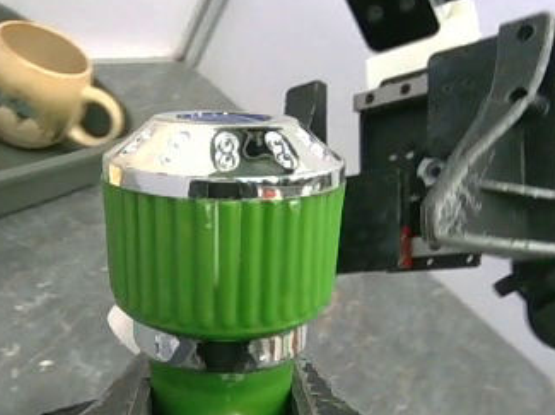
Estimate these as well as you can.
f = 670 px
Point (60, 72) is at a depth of 61.1 centimeters.
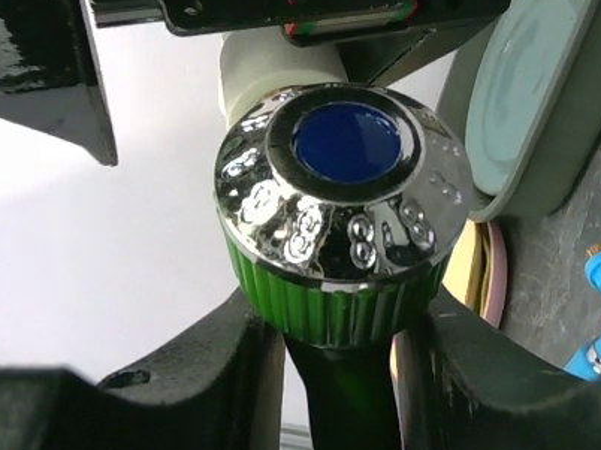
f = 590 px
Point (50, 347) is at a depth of 87.7 centimeters.
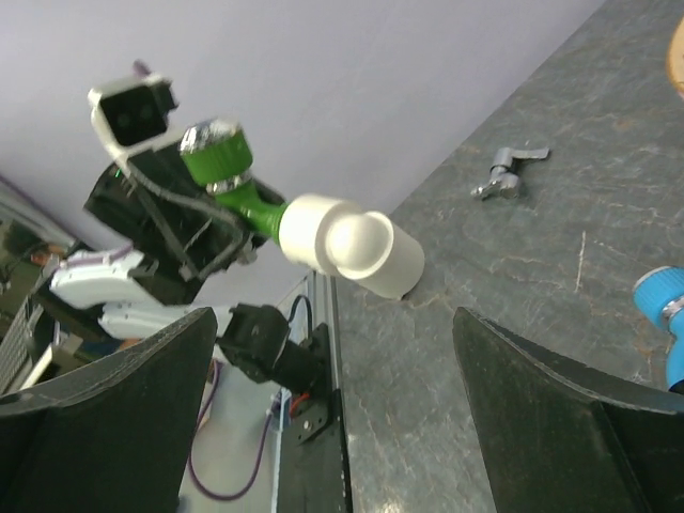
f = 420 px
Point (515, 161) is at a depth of 51.9 centimeters.
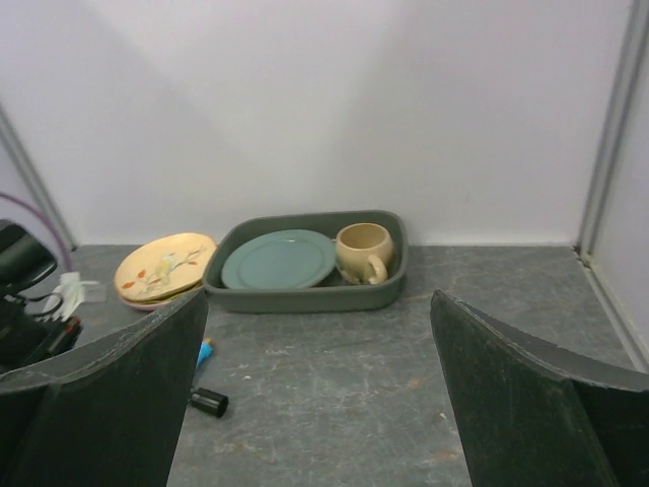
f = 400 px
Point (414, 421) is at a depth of 46.8 centimeters.
